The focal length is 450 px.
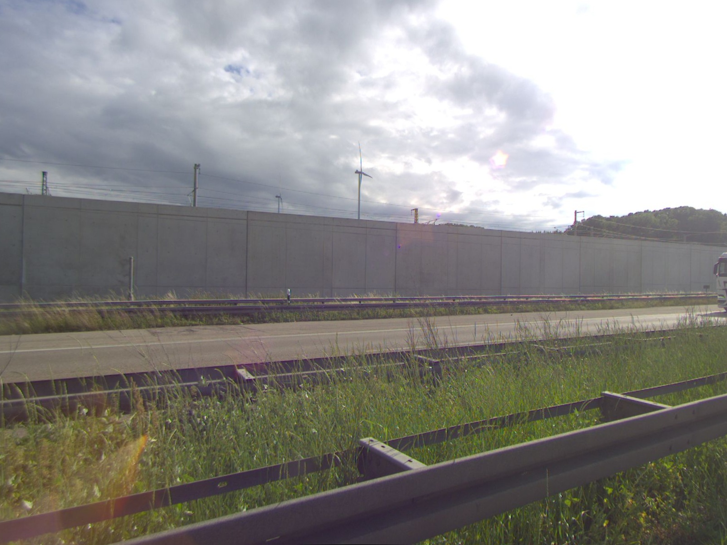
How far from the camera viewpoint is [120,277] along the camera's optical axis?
21324mm

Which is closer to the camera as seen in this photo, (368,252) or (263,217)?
(263,217)

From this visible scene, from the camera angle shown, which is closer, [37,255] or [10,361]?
[10,361]

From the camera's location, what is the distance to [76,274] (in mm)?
20390

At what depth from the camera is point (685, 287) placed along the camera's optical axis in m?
42.0

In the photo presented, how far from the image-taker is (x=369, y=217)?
28.7m

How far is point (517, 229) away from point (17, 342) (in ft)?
109

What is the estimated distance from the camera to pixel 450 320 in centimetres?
1763

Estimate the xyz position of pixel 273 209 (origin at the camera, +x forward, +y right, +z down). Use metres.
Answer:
(25.33, -5.14, -3.44)

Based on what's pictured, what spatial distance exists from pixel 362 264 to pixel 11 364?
2169 centimetres

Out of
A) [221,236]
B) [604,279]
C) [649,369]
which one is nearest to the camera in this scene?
[649,369]

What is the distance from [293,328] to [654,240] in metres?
46.3

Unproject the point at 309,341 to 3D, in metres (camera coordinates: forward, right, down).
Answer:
(11.04, -1.34, 1.65)

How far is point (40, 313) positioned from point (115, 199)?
8.08 m

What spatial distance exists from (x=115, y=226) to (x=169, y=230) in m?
2.43

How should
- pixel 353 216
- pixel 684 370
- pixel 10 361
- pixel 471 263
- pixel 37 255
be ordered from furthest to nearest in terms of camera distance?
pixel 471 263 > pixel 353 216 > pixel 37 255 > pixel 10 361 > pixel 684 370

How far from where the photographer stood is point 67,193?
66.4 feet

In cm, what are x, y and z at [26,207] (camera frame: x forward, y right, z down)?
(1943, -1484, -275)

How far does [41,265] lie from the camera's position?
19.7 m

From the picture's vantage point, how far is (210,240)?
23488 millimetres

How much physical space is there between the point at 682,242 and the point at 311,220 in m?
45.1

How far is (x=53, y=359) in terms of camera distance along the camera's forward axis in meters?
8.32
